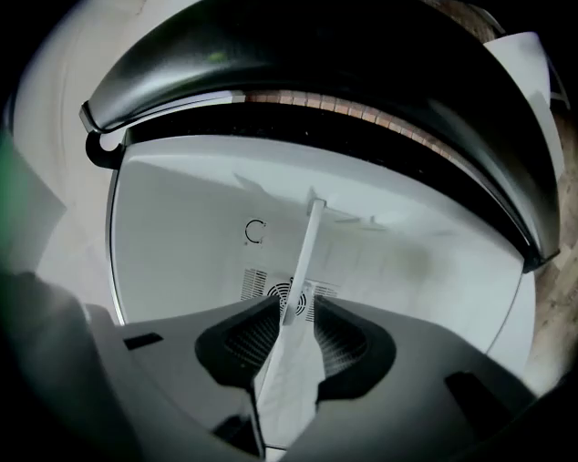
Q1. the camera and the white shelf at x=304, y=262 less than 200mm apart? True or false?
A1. True

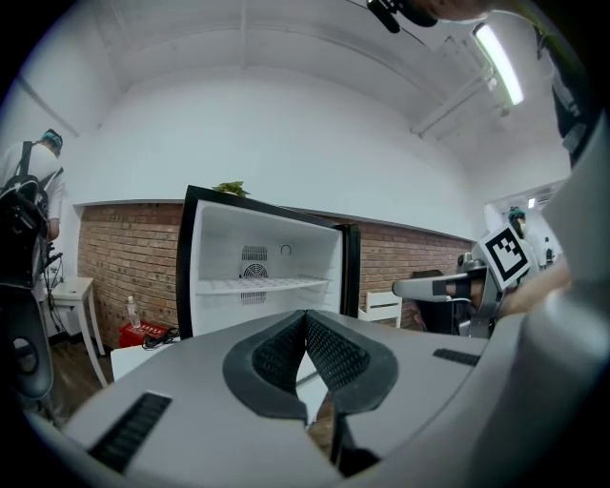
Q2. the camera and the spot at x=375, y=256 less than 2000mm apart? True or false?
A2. True

